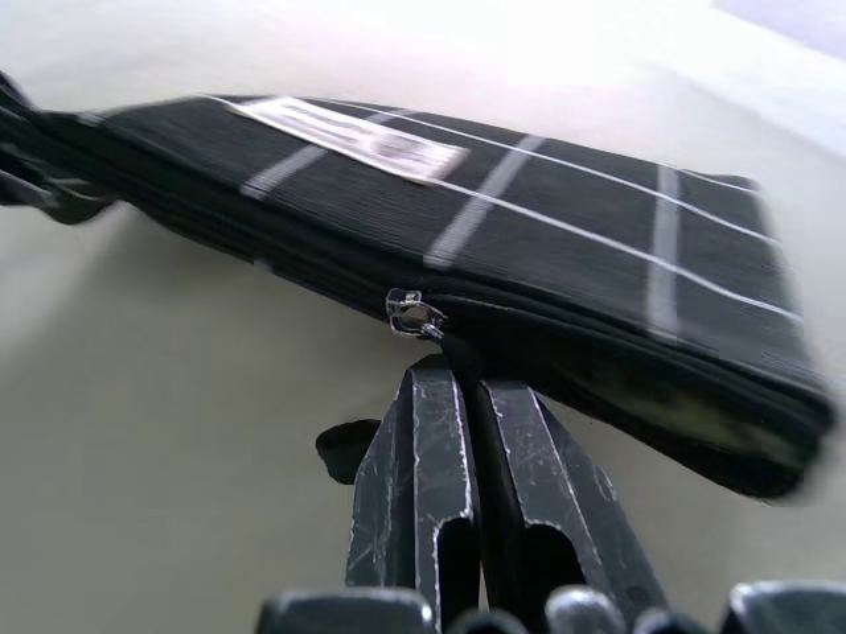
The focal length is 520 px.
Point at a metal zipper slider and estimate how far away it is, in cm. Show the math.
Location: (413, 317)
Edges: (388, 312), (444, 316)
Span in the image = √((444 - 388)² + (316 - 312)²) = 56 px
True span ≈ 1.1 cm
Depth = focal length × true span / span in the image = 520 × 1.1 / 56 = 10.2 cm
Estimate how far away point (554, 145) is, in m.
0.155
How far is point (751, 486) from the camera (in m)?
0.088
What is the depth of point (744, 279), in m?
0.111
